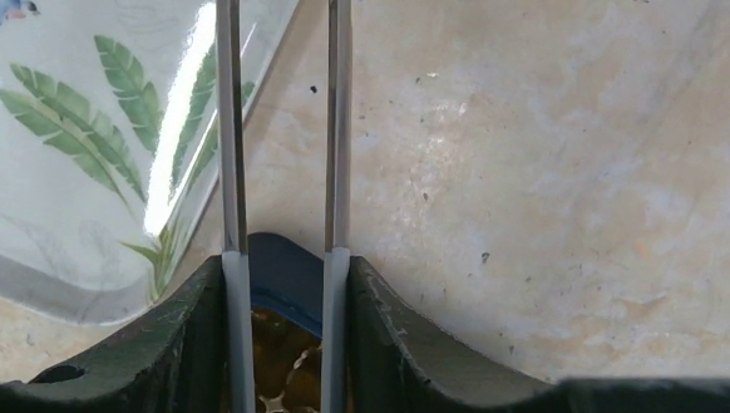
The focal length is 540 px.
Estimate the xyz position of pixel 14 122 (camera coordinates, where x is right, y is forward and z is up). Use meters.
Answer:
(-0.157, 0.225, 0.038)

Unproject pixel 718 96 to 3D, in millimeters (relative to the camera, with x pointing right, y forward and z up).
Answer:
(154, 253, 49)

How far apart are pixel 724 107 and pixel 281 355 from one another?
224mm

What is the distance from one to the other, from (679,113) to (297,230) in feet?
0.588

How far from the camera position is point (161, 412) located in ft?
0.208

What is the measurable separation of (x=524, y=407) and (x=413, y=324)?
5.7 centimetres

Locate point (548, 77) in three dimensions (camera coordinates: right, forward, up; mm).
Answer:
(79, 244, 56)

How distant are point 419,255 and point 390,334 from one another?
0.181 m

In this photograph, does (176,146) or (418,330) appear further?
(176,146)

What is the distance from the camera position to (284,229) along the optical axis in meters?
0.261

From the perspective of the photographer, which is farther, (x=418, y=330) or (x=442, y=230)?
(x=442, y=230)

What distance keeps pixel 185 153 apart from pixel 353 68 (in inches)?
3.32

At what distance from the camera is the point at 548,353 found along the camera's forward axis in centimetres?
29.8

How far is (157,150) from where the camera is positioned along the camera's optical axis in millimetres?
236

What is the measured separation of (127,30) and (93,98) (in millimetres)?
34

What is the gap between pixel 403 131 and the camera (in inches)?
9.75

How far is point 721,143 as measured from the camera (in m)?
0.261

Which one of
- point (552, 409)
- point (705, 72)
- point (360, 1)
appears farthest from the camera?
point (705, 72)

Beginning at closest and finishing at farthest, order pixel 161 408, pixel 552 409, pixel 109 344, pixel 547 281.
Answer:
pixel 552 409 → pixel 161 408 → pixel 109 344 → pixel 547 281

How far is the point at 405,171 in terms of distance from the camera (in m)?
0.255

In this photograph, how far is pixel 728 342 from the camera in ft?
0.994

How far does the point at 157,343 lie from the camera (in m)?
0.083

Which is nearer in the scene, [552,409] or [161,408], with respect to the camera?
[552,409]
